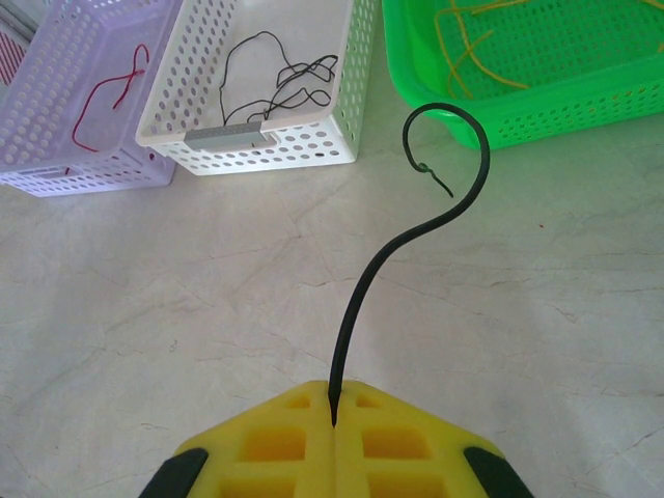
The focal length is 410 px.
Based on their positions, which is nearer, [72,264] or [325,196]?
[325,196]

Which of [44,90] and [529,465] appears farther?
[44,90]

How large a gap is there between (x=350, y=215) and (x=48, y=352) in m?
0.367

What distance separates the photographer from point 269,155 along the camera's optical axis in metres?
0.384

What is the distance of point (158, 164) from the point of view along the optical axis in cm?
44.9

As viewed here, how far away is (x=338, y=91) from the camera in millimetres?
316

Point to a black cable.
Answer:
(355,296)

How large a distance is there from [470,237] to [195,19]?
39.0cm

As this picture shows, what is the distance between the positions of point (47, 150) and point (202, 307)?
0.380 metres

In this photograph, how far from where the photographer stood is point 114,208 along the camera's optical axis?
19.42 inches

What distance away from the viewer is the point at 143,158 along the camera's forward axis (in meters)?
0.428

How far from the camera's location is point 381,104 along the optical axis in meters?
0.400

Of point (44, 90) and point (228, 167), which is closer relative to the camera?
point (228, 167)

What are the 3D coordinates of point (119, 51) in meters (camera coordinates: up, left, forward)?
(0.306, 0.319, 0.621)

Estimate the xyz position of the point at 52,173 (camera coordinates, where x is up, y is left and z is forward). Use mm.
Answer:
(88, 316, 465)

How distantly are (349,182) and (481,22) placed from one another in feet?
0.654

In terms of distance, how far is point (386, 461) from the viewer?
0.199 ft

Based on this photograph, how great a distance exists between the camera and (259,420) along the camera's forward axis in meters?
0.073
